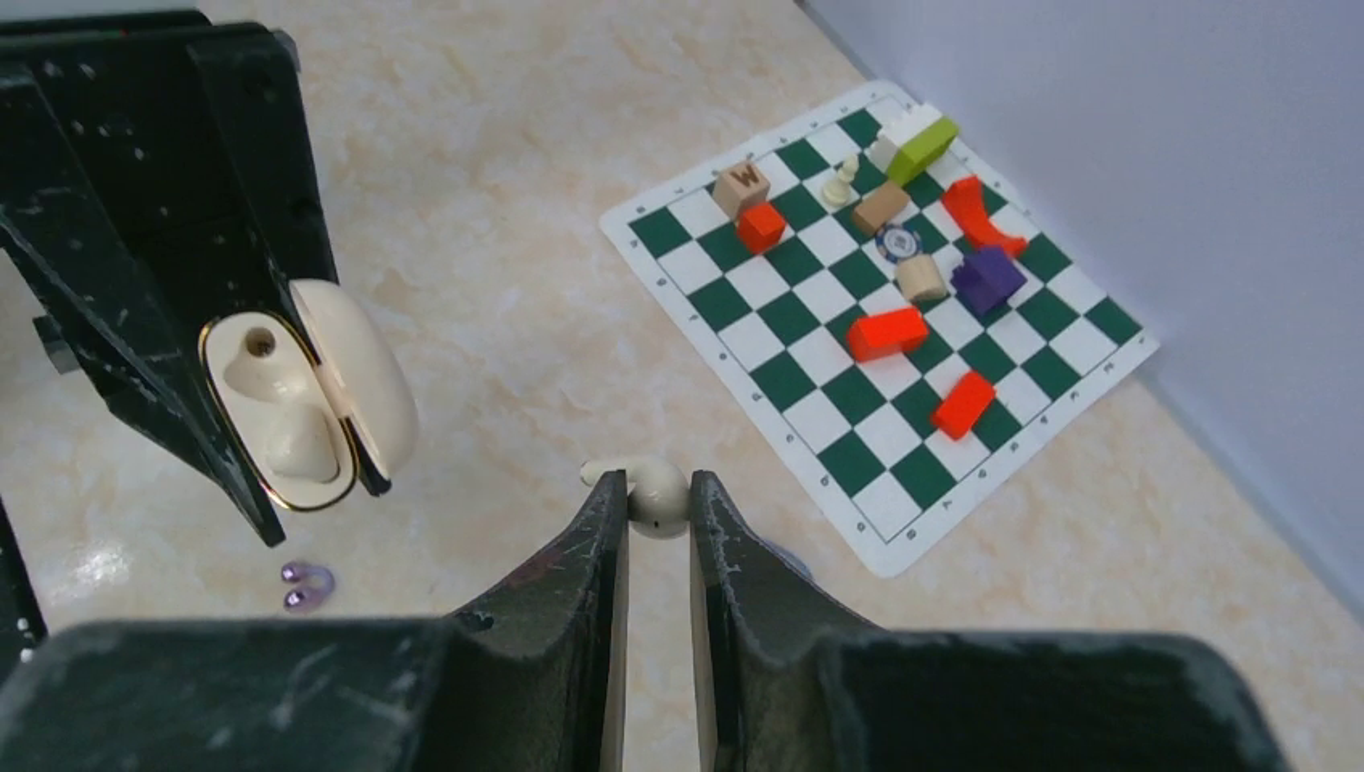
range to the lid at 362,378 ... 6.6 inches
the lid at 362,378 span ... 2.0 inches
